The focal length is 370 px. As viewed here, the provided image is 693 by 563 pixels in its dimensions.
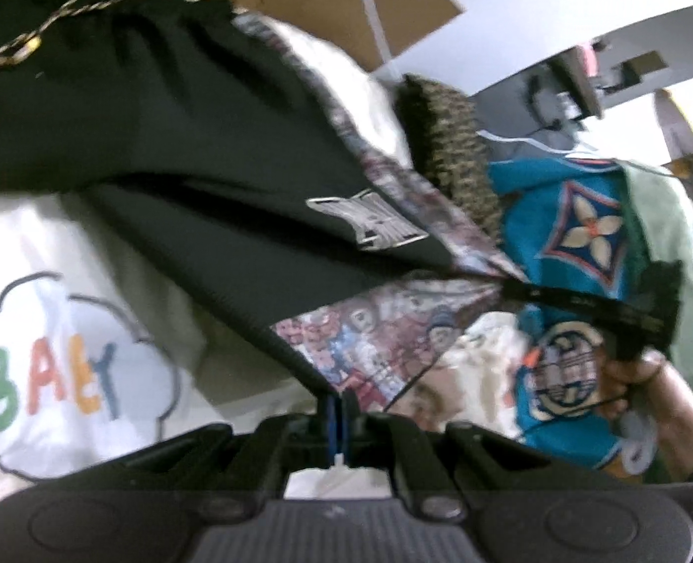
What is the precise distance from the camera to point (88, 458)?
14.2 cm

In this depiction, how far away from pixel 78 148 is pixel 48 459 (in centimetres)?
18.4

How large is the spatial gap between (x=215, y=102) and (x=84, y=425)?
10.41 inches

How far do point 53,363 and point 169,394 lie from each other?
74 millimetres

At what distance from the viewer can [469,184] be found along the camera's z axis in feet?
1.59

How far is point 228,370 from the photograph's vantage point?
22.9 cm

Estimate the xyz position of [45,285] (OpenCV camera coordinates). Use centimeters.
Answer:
(-17.5, -0.2, 15.8)

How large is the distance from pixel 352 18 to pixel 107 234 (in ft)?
1.51

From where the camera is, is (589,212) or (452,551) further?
(589,212)

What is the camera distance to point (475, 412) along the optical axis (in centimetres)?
44.3

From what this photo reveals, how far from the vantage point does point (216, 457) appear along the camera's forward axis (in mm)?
76

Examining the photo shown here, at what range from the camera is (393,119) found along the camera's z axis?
509 millimetres

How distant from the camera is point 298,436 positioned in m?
0.09

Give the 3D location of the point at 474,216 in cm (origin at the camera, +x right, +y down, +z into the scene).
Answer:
(18.0, -9.4, 48.6)

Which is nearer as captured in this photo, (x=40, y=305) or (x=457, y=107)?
(x=40, y=305)

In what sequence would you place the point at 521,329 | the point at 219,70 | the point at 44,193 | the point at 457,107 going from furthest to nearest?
the point at 521,329 > the point at 457,107 > the point at 219,70 > the point at 44,193

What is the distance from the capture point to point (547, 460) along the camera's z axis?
67 millimetres

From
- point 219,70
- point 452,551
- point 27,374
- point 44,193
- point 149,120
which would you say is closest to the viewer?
point 452,551

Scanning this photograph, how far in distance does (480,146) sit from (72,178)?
0.57 meters

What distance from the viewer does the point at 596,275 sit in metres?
0.57

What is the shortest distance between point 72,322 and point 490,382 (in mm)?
524

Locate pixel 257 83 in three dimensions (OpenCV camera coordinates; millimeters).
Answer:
(-85, -197, 314)
